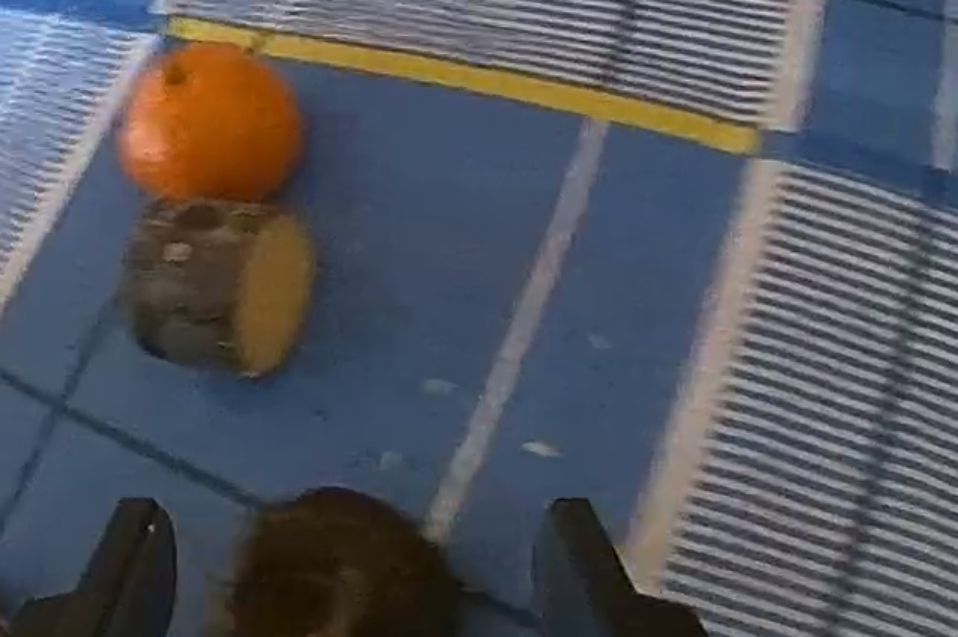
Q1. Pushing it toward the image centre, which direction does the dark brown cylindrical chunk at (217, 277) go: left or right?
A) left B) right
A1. B

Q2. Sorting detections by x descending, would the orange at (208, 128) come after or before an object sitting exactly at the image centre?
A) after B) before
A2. A

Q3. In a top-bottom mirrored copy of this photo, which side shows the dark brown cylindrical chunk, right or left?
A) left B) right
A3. A

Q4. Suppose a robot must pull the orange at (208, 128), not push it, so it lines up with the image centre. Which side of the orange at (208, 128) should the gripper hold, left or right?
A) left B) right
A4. B

